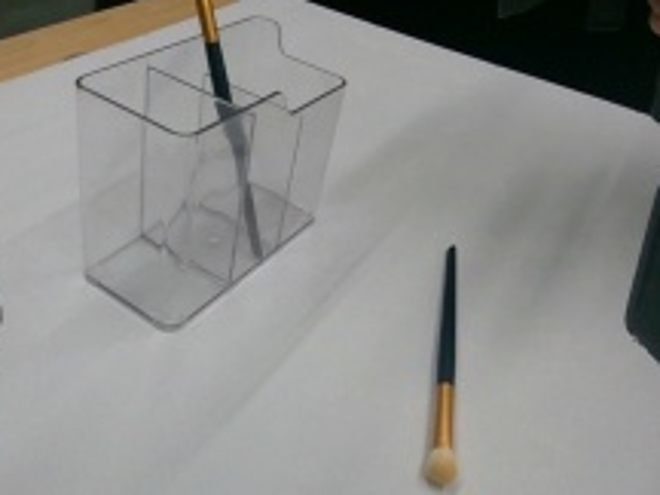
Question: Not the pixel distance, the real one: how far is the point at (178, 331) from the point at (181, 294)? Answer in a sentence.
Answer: As the crow flies, the point at (178, 331) to the point at (181, 294) is 2.0cm.

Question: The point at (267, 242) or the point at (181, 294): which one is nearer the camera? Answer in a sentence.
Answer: Comparing the point at (267, 242) with the point at (181, 294), the nearer to the camera is the point at (181, 294).

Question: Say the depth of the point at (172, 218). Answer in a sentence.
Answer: Measured from the camera, the point at (172, 218) is 26.3cm away.

